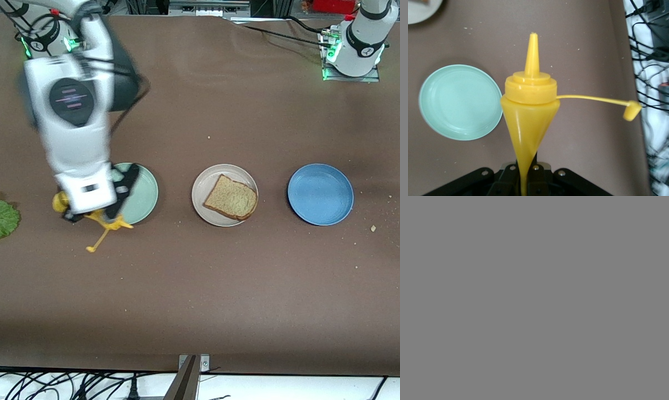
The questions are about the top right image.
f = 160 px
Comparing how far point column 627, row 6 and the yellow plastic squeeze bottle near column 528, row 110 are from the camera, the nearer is the yellow plastic squeeze bottle near column 528, row 110.
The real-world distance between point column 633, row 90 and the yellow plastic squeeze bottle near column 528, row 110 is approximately 49 cm.
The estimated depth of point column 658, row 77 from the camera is 49 cm.
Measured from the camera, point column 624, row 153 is 55 cm away.
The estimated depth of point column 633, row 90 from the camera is 49 cm.
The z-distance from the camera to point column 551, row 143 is 49 cm.
